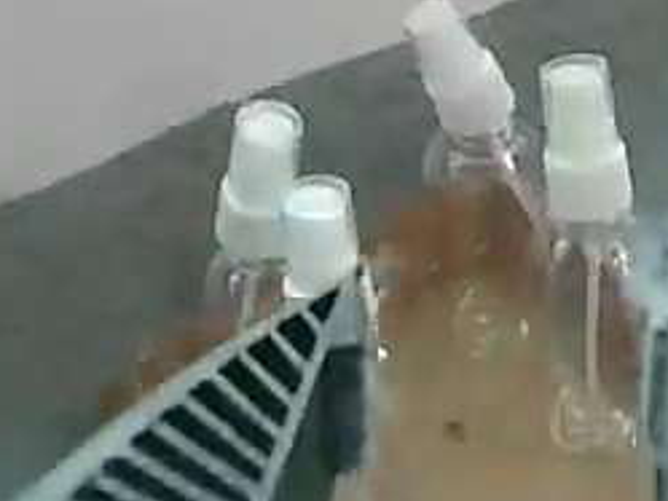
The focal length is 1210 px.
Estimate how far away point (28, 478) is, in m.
0.41
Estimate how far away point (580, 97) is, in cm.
31.3
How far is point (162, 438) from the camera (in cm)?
10.3
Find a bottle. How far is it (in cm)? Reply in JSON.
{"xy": [588, 172], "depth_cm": 31.8}
